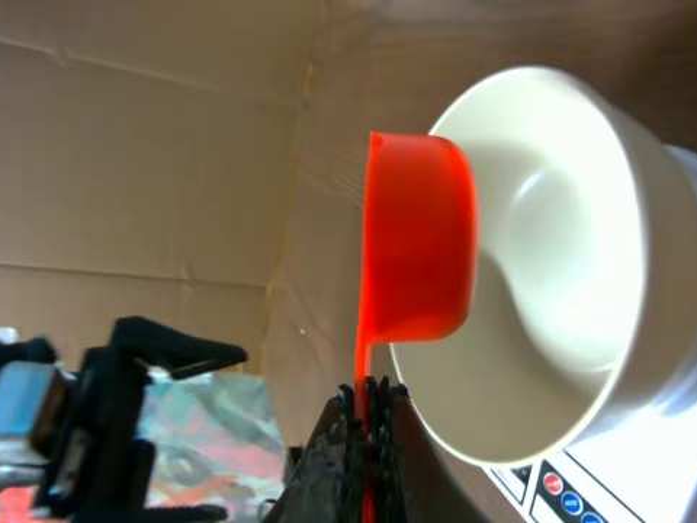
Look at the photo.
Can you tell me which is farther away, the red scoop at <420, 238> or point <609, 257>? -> point <609, 257>
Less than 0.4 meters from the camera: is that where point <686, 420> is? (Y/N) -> Y
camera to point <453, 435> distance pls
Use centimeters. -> 21.6
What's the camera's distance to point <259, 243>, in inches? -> 39.6
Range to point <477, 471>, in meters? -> 0.344
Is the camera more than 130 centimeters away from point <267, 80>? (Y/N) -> N
